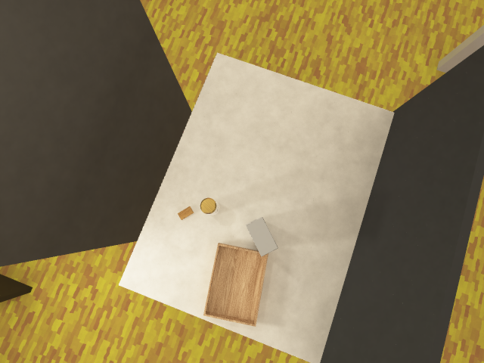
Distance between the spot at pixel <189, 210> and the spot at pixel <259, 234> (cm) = 32.2
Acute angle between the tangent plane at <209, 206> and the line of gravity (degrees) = 90
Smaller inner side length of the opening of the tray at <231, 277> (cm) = 17.0
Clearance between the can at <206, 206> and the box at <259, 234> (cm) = 10.9
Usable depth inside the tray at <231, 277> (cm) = 3.1
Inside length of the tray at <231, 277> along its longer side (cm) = 23.1
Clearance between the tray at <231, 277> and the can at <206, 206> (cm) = 10.3
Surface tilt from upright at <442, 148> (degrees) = 0
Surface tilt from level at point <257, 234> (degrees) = 0
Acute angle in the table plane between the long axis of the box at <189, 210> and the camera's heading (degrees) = 60
